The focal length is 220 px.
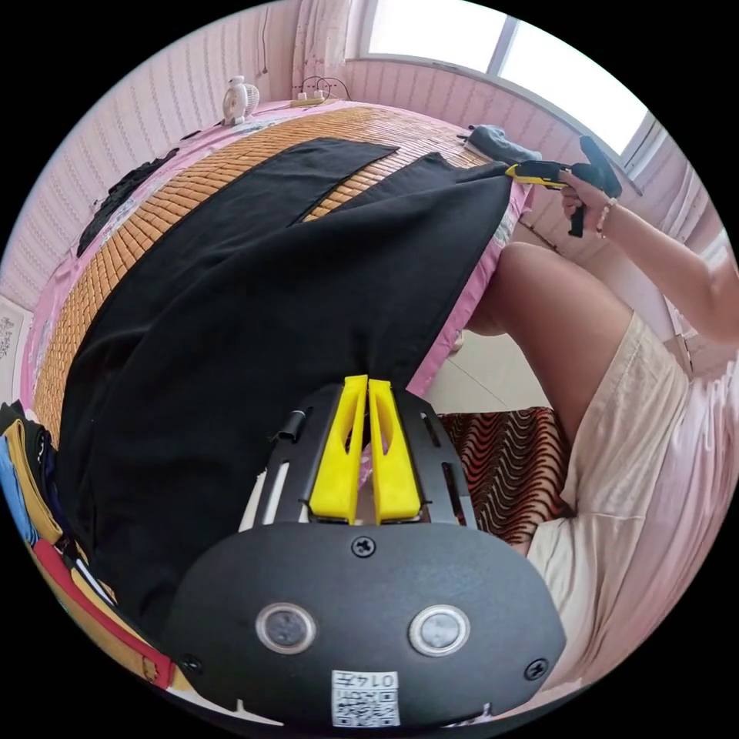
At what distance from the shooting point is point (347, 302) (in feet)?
0.861

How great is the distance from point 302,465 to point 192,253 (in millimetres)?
460

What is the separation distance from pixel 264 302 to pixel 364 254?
0.505 feet

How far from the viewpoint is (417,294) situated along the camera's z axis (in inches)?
11.20

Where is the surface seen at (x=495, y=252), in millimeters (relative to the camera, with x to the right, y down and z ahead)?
(277, -276, 392)

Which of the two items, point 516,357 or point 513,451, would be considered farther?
point 516,357

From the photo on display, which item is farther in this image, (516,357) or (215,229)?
(516,357)

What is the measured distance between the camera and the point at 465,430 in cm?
51.3

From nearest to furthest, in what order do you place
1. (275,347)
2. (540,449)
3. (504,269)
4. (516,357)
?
1. (275,347)
2. (540,449)
3. (504,269)
4. (516,357)

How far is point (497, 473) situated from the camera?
13.70 inches

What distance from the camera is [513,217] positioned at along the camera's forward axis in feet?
1.511

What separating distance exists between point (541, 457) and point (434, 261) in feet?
1.172

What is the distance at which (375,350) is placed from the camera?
0.262 meters

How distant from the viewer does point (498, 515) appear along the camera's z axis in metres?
0.289

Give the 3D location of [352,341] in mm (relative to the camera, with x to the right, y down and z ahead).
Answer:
(-23, -42, 258)

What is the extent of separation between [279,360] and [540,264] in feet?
1.594

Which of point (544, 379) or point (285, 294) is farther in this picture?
point (544, 379)

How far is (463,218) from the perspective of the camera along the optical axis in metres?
0.327

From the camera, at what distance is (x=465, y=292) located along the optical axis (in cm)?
34.4

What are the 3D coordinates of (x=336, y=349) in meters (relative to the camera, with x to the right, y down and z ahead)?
(-0.041, -0.031, 0.249)

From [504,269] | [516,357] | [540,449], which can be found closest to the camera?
[540,449]

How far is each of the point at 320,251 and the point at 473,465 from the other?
492 millimetres

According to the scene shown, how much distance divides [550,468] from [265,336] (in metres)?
0.451
